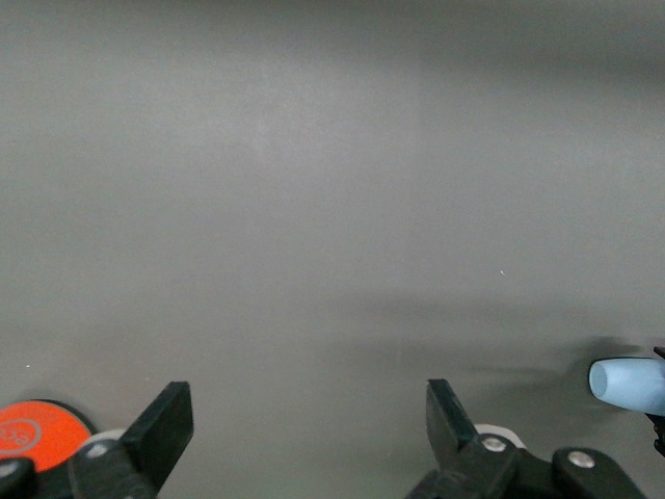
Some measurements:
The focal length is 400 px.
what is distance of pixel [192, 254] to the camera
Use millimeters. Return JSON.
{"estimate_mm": 582}

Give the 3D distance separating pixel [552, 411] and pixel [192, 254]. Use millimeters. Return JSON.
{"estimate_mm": 582}

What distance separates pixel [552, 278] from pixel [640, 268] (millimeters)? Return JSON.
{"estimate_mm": 124}

